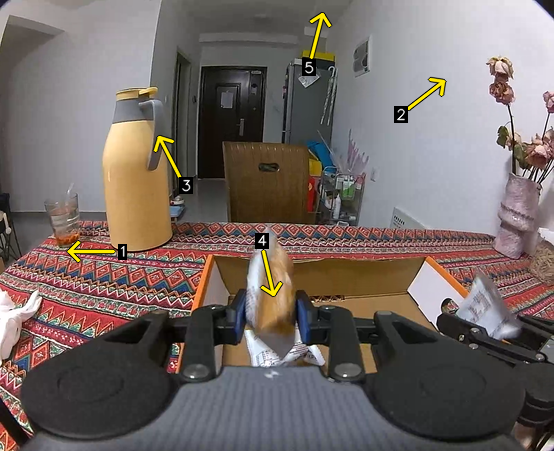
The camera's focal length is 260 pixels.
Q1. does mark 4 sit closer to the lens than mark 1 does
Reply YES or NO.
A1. YES

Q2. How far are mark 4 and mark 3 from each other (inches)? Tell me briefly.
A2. The distance is about 14.5 inches.

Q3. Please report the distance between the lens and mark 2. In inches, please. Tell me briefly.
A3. Roughly 35.9 inches.

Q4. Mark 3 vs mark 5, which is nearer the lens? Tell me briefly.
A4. Should be mark 3.

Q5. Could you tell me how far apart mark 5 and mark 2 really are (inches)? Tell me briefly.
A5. Around 94.4 inches, point to point.

